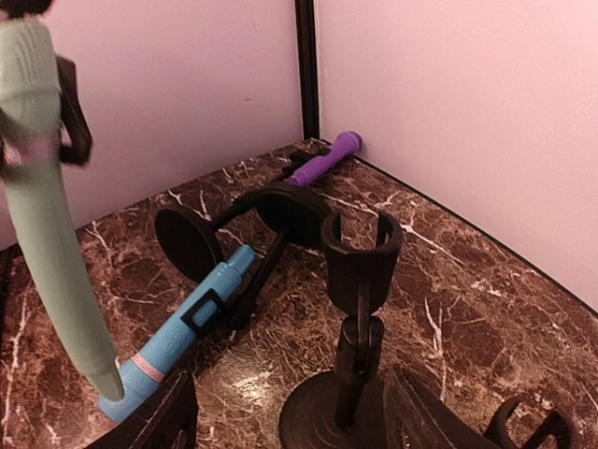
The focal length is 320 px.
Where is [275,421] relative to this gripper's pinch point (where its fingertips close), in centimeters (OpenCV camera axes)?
(-1.4, 12.8, 16.3)

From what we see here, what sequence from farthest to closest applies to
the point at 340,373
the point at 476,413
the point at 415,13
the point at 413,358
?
the point at 415,13 → the point at 413,358 → the point at 476,413 → the point at 340,373

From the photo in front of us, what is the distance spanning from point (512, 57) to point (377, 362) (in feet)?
1.339

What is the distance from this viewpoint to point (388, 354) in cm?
30.2

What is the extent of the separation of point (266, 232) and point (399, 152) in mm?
294

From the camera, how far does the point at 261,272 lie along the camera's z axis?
1.175ft

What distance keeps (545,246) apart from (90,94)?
77.8 centimetres

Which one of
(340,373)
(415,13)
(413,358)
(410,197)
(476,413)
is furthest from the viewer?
(410,197)

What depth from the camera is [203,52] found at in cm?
54.0

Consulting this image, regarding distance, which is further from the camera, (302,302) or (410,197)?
(410,197)

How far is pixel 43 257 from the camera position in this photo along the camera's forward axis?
124mm

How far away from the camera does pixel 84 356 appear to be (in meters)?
0.142

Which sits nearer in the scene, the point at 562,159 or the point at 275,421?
the point at 275,421

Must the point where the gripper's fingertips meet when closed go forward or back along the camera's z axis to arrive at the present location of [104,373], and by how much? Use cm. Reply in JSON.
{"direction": "forward", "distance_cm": 5.8}

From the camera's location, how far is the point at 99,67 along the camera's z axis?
44.3 centimetres

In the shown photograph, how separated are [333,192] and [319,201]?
19.1 cm

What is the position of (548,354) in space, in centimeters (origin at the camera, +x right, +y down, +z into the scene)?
(29.4, 14.8, 26.2)

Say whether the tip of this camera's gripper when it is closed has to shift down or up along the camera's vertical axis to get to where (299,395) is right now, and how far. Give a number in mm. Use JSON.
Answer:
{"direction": "down", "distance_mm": 102}

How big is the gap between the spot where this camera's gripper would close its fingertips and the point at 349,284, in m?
0.068

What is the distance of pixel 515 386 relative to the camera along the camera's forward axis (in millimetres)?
245

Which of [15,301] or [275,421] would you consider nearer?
[275,421]

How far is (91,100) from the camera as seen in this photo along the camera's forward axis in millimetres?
463

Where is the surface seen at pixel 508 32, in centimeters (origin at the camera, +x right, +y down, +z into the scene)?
(28.3, -24.9, 29.5)

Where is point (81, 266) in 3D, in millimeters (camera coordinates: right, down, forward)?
(-110, 22, 144)

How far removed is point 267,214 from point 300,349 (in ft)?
0.579

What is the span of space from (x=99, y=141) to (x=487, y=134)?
2.131ft

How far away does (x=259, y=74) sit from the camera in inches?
24.74
